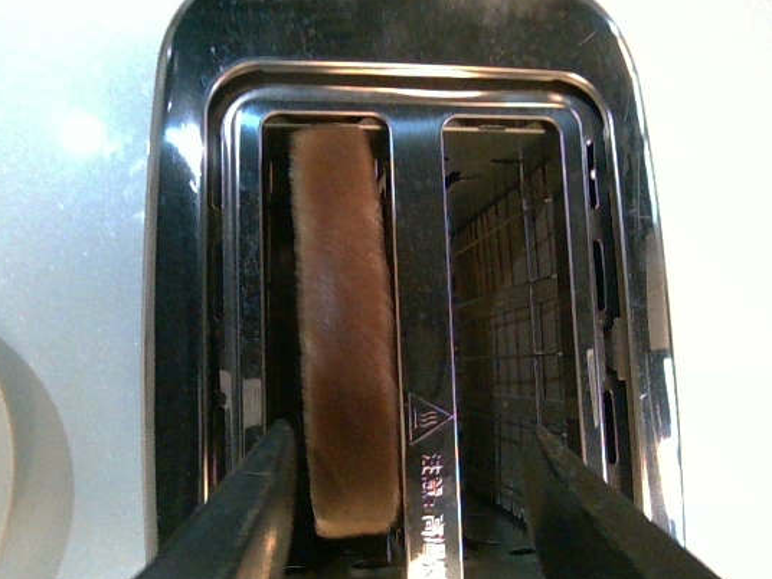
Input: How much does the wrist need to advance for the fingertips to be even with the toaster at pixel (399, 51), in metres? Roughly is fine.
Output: It's 0.11 metres.
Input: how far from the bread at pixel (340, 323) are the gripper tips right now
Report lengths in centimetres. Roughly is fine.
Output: About 6 centimetres straight-line.
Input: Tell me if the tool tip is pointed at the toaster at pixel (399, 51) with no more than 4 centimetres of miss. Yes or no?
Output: No
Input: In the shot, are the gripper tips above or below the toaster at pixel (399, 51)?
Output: The gripper tips appear below the toaster at pixel (399, 51) in the shot.
